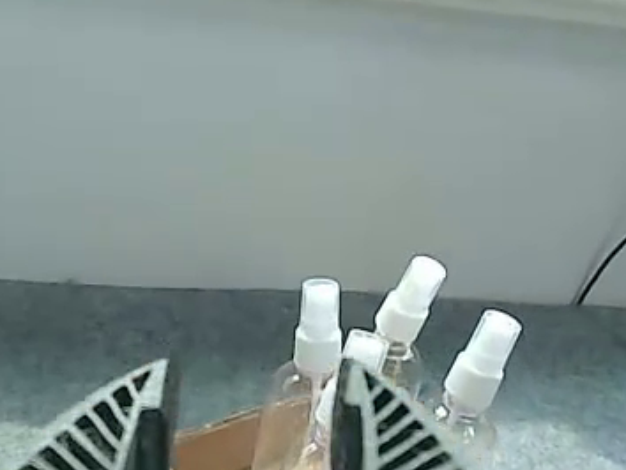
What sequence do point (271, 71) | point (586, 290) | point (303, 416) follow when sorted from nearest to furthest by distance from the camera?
1. point (303, 416)
2. point (271, 71)
3. point (586, 290)

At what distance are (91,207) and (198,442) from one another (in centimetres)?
21.8

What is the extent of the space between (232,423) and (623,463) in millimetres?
262

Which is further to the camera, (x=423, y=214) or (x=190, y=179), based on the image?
(x=423, y=214)

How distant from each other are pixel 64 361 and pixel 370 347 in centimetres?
25.5

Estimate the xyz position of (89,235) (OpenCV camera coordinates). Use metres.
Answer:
(-0.166, 0.001, 0.579)

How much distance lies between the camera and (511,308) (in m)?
0.68

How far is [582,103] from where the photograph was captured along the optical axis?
2.003ft

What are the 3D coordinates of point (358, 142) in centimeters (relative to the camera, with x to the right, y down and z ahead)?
(3.3, -6.8, 58.7)

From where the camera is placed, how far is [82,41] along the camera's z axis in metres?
0.51

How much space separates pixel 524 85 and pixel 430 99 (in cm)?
6.9

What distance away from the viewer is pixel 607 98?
612 millimetres

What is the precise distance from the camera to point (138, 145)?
0.55 metres

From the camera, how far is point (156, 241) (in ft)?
1.95

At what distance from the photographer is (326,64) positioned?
55.4 cm

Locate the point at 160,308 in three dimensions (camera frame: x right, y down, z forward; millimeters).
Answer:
(-113, 55, 584)

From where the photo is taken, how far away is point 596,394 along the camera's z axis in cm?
59.2

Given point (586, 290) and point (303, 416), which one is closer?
point (303, 416)

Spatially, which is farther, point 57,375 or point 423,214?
point 423,214

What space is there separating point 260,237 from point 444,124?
160 millimetres

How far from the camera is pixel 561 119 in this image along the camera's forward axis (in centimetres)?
61.3

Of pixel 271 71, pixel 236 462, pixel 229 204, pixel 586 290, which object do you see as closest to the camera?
pixel 236 462

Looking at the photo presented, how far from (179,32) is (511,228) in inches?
12.12
